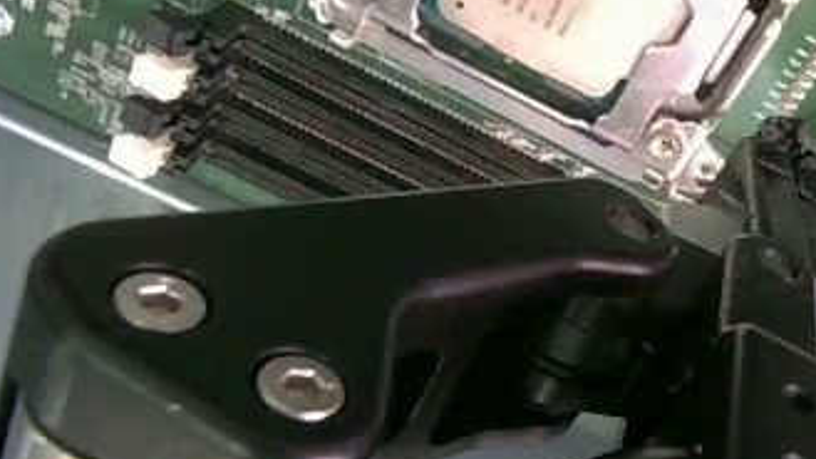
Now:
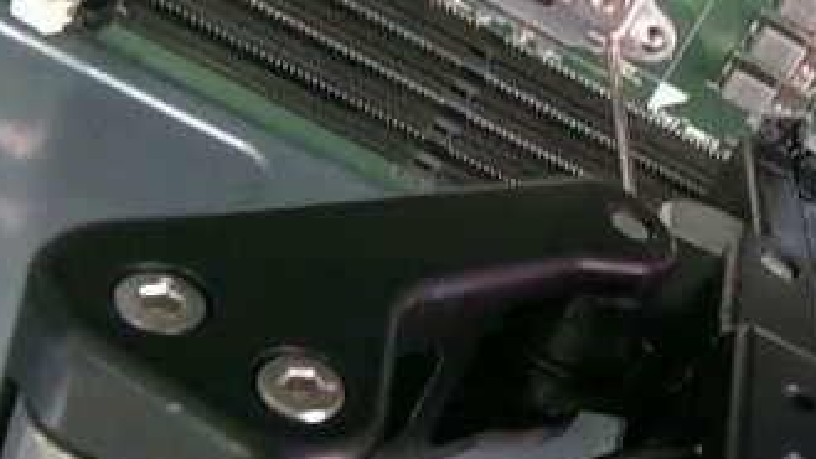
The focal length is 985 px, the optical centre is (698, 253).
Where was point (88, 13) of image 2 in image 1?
[180, 158]
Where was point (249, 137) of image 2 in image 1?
hidden
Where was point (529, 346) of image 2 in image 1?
on the gripper
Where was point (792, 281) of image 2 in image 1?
on the gripper
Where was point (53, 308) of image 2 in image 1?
on the gripper
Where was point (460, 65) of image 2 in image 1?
hidden
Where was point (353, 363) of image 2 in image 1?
on the gripper
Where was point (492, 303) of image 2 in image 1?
on the gripper
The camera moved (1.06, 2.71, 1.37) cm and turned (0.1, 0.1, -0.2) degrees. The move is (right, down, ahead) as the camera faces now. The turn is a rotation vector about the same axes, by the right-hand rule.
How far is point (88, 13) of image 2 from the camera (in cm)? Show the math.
Same point in image 1: (180, 158)
Lens distortion: too large to triangulate
Depth ≈ 19.0 cm
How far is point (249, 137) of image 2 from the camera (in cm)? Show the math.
Same point in image 1: hidden, so can't triangulate
Depth ≈ 21.3 cm
